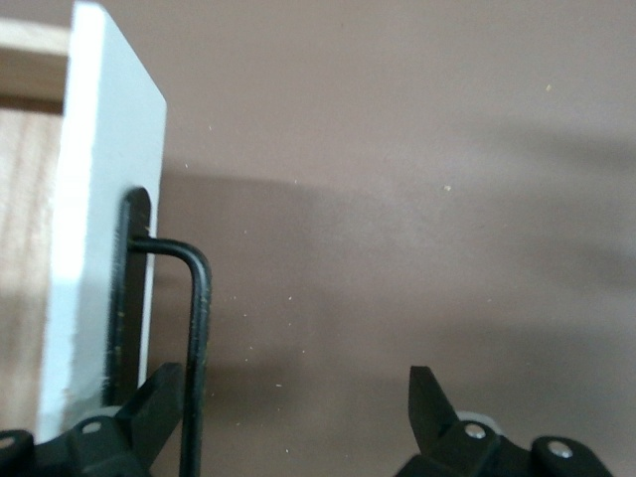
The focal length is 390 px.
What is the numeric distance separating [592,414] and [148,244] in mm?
389

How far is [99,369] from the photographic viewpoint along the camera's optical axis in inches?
5.19

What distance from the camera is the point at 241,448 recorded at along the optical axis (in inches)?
11.94

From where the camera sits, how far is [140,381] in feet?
0.53

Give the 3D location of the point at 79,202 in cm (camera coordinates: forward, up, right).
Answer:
(12.1, 1.3, -7.7)

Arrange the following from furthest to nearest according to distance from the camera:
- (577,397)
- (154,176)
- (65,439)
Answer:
(577,397) > (154,176) > (65,439)

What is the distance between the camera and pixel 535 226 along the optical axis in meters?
0.34

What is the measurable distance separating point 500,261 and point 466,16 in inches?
8.71

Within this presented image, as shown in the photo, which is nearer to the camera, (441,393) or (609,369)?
(441,393)

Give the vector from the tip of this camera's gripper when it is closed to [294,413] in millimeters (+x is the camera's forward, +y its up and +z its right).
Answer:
(145, -76, -11)

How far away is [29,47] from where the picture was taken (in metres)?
0.14

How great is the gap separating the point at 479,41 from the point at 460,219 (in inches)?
6.38

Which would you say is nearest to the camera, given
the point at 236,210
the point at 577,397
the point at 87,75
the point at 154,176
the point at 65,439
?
the point at 65,439

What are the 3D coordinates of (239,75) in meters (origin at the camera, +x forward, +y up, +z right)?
(0.318, 0.139, -0.067)

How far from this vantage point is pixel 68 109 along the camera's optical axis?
0.398ft

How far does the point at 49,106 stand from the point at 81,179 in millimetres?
161

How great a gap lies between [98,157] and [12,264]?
0.17 m

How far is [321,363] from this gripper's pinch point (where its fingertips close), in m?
0.15

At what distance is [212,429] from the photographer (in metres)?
0.30

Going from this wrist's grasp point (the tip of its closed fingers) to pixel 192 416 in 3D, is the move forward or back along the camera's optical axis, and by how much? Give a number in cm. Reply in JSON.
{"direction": "back", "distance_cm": 2.7}

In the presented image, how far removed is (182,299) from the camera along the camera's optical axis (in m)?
0.30

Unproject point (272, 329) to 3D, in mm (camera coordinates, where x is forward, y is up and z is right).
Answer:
(310, -70, -39)

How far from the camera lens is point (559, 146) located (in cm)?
34.5

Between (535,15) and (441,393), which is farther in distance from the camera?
(535,15)

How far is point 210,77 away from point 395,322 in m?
0.25

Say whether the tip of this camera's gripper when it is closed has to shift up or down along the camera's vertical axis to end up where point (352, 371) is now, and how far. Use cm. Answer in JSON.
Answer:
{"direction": "down", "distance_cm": 4.3}

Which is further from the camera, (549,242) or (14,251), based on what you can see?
(549,242)
